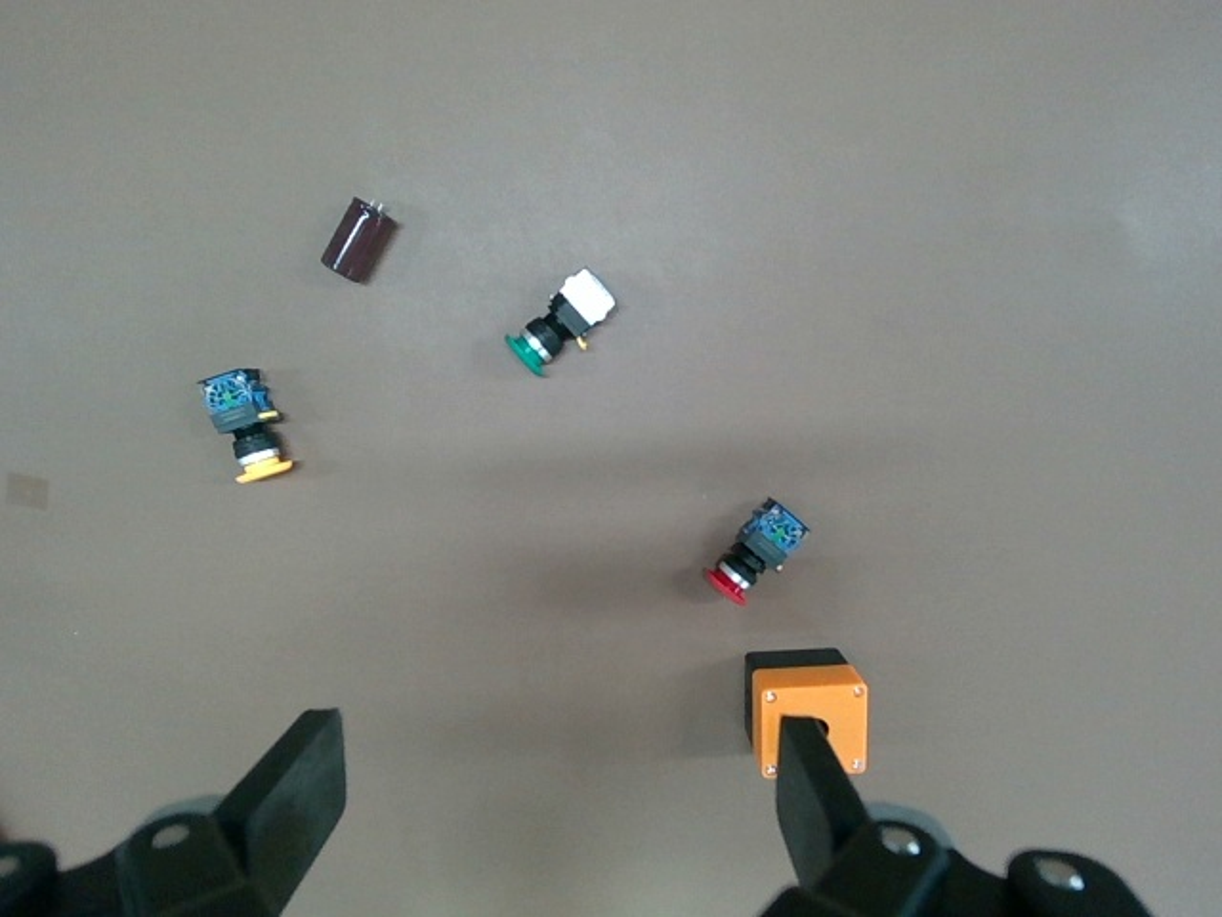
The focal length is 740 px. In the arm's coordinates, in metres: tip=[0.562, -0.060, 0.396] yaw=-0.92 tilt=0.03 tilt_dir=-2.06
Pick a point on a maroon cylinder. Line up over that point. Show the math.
Maroon cylinder: at (363, 234)
Where the gripper would land: (589, 465)
Error right in the image ≈ -0.151 m
Error up in the image ≈ 0.167 m
Image right, in the arm's axes = (cos(yaw), sin(yaw)) = (cos(-0.92), sin(-0.92)) = (0.606, -0.796)
Image up, in the arm's axes = (-sin(yaw), cos(yaw)) = (0.796, 0.606)
Move = error right · image right + error up · image up = -0.151 · (0.606, -0.796) + 0.167 · (0.796, 0.606) = (0.041, 0.221) m
New position = tip + move = (0.562, -0.060) + (0.041, 0.221) = (0.603, 0.161) m
Length of the move = √(0.041² + 0.221²) = 0.225 m
Lined up to begin with (within 0.02 m)? 0.225 ≥ 0.02, so no
